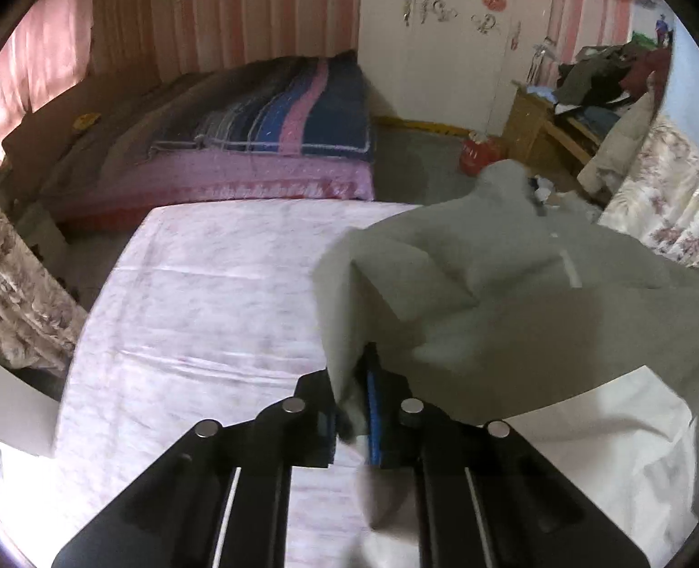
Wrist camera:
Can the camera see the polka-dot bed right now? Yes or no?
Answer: no
